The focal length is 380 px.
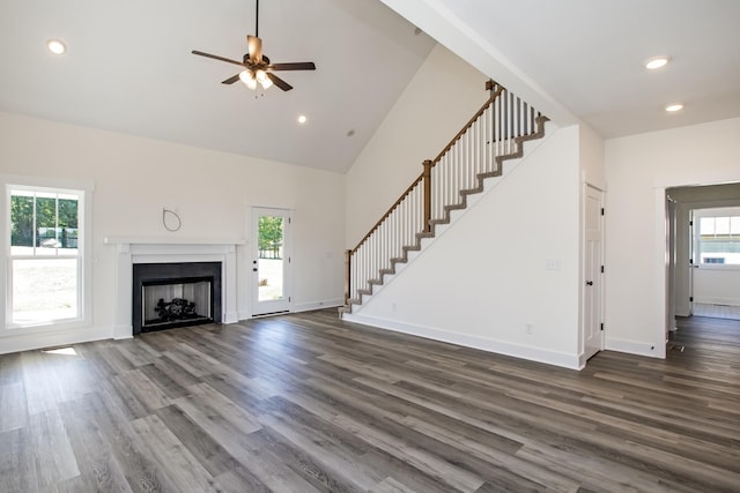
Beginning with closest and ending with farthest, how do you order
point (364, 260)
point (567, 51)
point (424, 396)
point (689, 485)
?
point (689, 485)
point (567, 51)
point (424, 396)
point (364, 260)

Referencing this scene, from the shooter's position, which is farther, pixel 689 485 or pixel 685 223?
pixel 685 223

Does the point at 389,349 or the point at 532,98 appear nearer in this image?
the point at 532,98

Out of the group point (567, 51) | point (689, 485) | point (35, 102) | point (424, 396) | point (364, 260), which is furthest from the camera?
point (364, 260)

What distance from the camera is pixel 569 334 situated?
441 cm

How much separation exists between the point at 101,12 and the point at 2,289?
12.0 feet

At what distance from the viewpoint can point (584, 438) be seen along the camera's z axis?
9.18 ft

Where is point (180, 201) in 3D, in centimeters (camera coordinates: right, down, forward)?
(-315, -75, 639)

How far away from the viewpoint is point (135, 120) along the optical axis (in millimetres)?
5652

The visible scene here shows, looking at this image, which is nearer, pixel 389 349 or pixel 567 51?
pixel 567 51

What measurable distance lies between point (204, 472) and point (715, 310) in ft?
34.2

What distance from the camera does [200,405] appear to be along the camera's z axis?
335 cm

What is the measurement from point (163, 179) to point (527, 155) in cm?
548

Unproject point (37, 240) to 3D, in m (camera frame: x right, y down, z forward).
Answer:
(-4.56, -0.08, 5.26)

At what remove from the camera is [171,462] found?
250 centimetres

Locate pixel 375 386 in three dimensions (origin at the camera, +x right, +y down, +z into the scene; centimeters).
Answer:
(5, 139, 381)

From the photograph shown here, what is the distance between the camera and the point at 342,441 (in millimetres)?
2746

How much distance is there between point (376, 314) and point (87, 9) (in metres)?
5.50

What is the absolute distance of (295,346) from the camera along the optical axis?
5262mm

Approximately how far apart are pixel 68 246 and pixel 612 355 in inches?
300

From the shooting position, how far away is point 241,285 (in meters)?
7.16

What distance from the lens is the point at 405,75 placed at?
7355mm

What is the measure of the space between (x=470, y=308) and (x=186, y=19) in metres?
5.14
